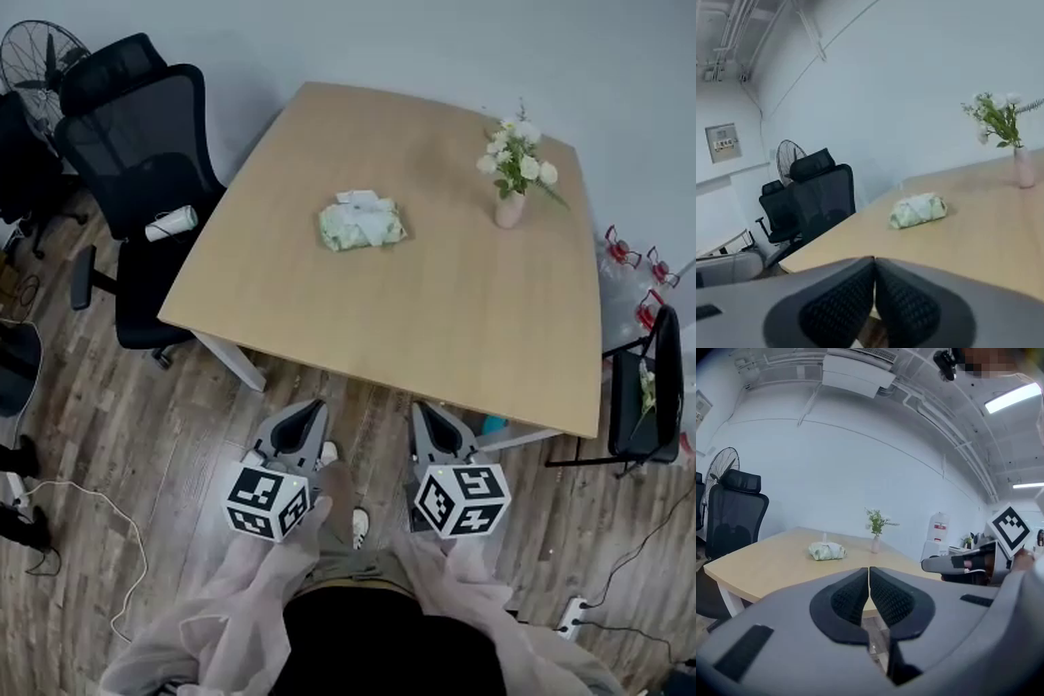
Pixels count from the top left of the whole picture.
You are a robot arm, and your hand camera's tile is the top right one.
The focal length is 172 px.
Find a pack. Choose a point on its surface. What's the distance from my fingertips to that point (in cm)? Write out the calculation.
Where the fingertips would meet: at (870, 256), depth ≈ 10.7 cm
Pack: at (918, 212), depth ≈ 47.0 cm
Forward = object depth − fingertip depth = 47.0 − 10.7 = 36.3 cm
Right of the fingertips ≈ 11.1 cm
Down from the fingertips ≈ 5.1 cm
Distance = √(forward² + right² + down²) = √(36.3² + 11.1² + 5.1²) = 38.3 cm
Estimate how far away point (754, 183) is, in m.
2.298
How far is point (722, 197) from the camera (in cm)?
194.6
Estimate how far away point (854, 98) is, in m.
1.354
